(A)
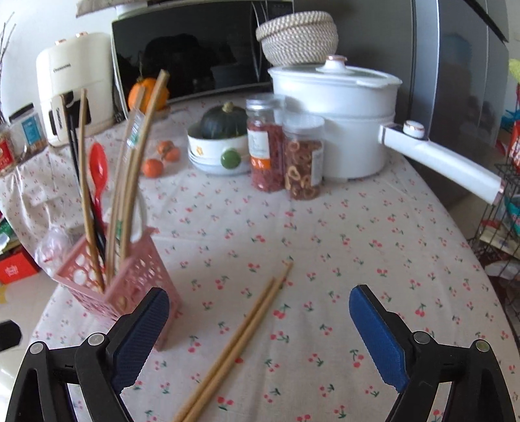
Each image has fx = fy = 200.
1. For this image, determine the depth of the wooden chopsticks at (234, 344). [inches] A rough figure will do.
8 in
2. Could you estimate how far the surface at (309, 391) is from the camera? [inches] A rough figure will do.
6 in
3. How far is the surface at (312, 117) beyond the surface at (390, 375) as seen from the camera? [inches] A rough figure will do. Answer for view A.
10 in
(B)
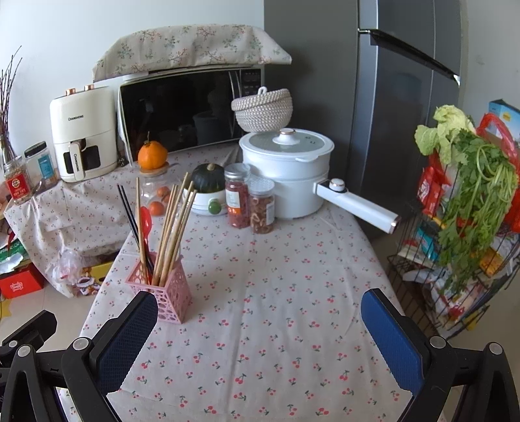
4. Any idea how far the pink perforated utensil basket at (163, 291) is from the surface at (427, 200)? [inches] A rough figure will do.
22 in
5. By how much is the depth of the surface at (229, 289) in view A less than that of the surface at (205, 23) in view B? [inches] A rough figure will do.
20 in
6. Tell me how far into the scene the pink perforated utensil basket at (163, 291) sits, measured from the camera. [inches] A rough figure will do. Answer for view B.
12 in
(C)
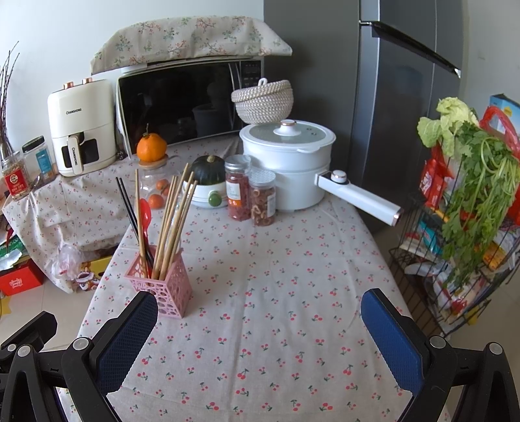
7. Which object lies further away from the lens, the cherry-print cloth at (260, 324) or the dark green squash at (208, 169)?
The dark green squash
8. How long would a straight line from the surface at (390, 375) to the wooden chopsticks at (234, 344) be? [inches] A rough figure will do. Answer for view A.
6 in
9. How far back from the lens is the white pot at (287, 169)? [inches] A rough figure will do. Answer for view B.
20 in
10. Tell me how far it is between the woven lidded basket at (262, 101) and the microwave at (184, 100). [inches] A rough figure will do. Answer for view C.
10 in
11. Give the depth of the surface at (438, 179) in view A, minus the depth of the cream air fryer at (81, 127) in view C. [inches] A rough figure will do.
4 in
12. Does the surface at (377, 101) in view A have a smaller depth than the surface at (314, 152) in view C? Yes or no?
Yes
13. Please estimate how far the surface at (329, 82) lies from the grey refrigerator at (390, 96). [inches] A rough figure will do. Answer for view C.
8 in
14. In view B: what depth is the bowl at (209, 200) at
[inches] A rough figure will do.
23 in
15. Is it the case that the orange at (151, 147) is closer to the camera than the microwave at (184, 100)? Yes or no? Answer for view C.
Yes
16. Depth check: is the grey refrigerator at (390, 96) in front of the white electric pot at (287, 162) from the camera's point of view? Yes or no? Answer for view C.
No
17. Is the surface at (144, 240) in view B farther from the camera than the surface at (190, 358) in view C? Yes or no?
Yes
